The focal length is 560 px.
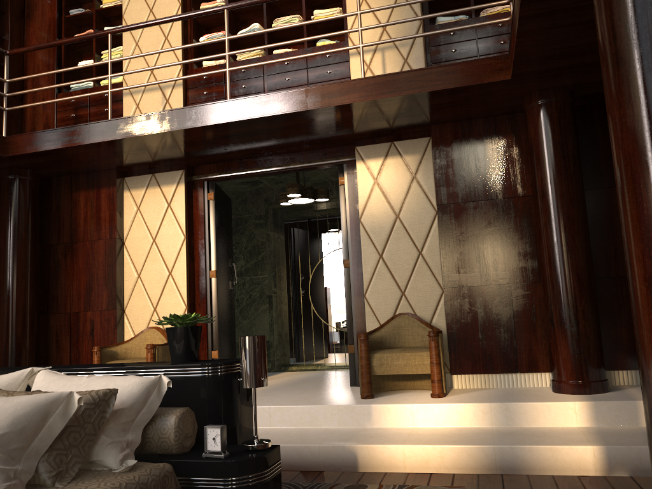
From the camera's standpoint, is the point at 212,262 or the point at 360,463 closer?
the point at 360,463

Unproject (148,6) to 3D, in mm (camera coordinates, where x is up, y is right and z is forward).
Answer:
(2169, -1613, 5137)

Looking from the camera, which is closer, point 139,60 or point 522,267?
point 522,267

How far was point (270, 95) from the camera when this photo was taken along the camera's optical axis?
12.7 ft

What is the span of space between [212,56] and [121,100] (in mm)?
1507

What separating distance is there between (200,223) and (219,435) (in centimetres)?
318

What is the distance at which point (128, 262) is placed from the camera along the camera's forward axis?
16.0 feet

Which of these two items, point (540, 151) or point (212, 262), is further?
point (212, 262)

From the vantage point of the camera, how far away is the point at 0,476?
1.48 meters

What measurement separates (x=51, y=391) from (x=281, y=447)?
1.44 m

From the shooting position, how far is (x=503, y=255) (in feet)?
13.0

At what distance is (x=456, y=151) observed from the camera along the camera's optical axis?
4.14 metres

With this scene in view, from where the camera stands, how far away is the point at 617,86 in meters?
1.55

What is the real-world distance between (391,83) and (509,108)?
91 cm

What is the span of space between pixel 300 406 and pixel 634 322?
2404 mm

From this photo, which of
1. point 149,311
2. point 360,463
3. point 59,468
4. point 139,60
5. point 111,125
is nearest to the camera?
point 59,468

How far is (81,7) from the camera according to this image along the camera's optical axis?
5.79m

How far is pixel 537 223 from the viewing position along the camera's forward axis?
12.1ft

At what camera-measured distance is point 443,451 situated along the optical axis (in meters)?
2.88

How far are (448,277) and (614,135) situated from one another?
8.28 ft

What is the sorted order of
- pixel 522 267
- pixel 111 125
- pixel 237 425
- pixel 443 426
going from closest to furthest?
pixel 237 425
pixel 443 426
pixel 522 267
pixel 111 125

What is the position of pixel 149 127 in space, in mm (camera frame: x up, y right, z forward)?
(854, -1284, 4103)

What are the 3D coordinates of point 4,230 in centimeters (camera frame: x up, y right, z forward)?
(11, -266, 467)
